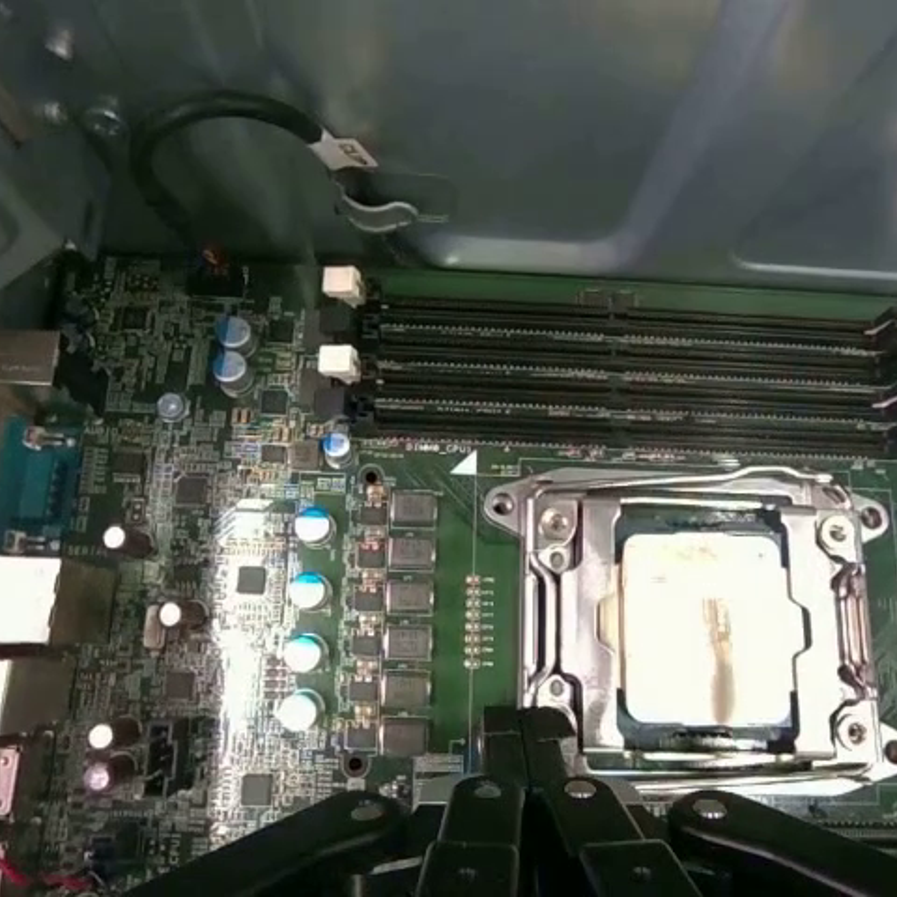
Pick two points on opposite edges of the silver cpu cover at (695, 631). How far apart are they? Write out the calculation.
Actual size ≈ 8.2 cm
Edges: (523, 634), (867, 630)
Size in the image = √((867 - 523)² + (634 - 630)²) = 344 px
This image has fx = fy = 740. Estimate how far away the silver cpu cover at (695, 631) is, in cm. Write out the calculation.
Distance = focal length × actual size / size in the image = 740 × 8.2 / 344 = 17.6 cm
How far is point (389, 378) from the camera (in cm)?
18.4
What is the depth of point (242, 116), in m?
0.139
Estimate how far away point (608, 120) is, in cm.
14.6
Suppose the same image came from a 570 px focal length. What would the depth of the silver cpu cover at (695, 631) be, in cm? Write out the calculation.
Distance = focal length × actual size / size in the image = 570 × 8.2 / 344 = 13.6 cm
